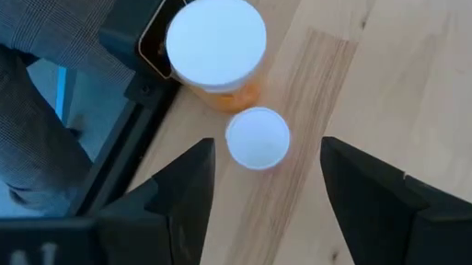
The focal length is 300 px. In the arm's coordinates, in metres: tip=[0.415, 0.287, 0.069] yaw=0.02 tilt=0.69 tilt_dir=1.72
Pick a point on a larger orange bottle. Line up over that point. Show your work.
Larger orange bottle: pixel (217, 52)
Going straight down, the gripper lands at: (274, 155)
Gap right in the picture ~ -0.024 m
Gap up in the picture ~ 0.043 m
Picture right, in the arm's axes = (cos(yaw), sin(yaw)) = (cos(0.02), sin(0.02)) = (1.000, 0.020)
Picture up, in the arm's axes = (-sin(yaw), cos(yaw)) = (-0.020, 1.000)
Move = gap right * picture right + gap up * picture up = -0.024 * (1.000, 0.020) + 0.043 * (-0.020, 1.000) = (-0.025, 0.043) m
Goal = tip + move = (0.415, 0.287) + (-0.025, 0.043) = (0.390, 0.330) m
Distance to move = sqrt((-0.025)**2 + 0.043**2) = 0.050 m
Lined up to begin with (within 0.02 m)? 0.050 >= 0.02, so no
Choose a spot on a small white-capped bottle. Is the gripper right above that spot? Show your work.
Small white-capped bottle: pixel (258, 136)
Going straight down, the gripper lands at: (274, 155)
Gap right in the picture ~ -0.007 m
Gap up in the picture ~ 0.007 m
Picture right, in the arm's axes = (cos(yaw), sin(yaw)) = (cos(0.02), sin(0.02)) = (1.000, 0.020)
Picture up, in the arm's axes = (-sin(yaw), cos(yaw)) = (-0.020, 1.000)
Move = gap right * picture right + gap up * picture up = -0.007 * (1.000, 0.020) + 0.007 * (-0.020, 1.000) = (-0.007, 0.007) m
Goal = tip + move = (0.415, 0.287) + (-0.007, 0.007) = (0.408, 0.294) m
Distance to move = sqrt((-0.007)**2 + 0.007**2) = 0.010 m
Lined up (within 0.02 m)? 0.010 < 0.02, so yes
